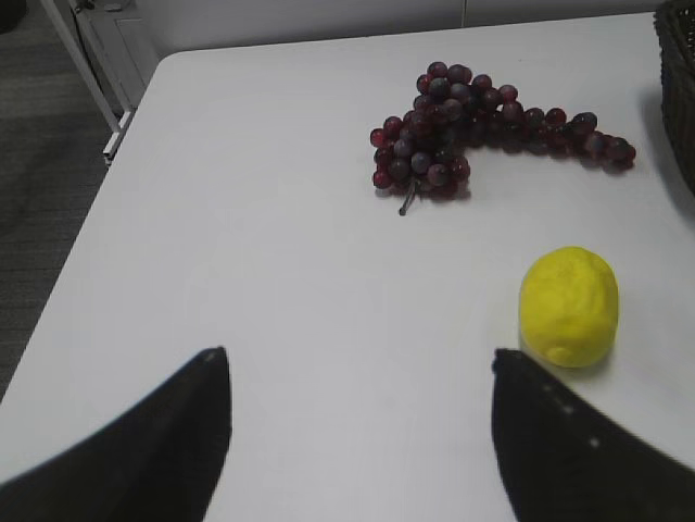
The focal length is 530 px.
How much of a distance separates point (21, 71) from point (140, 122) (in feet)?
5.45

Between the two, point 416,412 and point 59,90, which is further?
point 59,90

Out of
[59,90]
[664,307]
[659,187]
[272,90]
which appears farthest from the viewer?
[59,90]

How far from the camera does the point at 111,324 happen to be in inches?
14.90

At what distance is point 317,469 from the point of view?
1.016 ft

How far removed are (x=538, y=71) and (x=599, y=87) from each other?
0.193 ft

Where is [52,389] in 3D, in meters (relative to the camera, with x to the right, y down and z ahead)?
(-0.192, 0.095, 0.351)

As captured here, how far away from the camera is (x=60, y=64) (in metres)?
1.83

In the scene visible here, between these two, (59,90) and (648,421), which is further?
(59,90)

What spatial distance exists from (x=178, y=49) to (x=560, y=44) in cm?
41.3

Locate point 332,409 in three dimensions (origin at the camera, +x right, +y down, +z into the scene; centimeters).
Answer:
(-0.9, 10.2, 33.0)

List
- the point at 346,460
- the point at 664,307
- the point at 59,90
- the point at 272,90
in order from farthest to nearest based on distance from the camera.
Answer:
the point at 59,90 > the point at 272,90 > the point at 664,307 > the point at 346,460

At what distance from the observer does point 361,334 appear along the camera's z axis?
0.36 metres

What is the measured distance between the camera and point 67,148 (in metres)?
1.57

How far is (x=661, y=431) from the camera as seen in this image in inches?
12.29

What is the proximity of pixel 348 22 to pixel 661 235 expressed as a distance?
38.1cm

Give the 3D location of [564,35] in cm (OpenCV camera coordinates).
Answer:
(22.4, -21.5, 55.9)

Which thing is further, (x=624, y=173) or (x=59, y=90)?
(x=59, y=90)

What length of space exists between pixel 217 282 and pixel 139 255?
7.2cm

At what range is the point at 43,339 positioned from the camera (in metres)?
0.38

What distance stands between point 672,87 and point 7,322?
4.461ft

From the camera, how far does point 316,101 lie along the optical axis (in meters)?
0.52

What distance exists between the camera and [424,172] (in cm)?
40.9
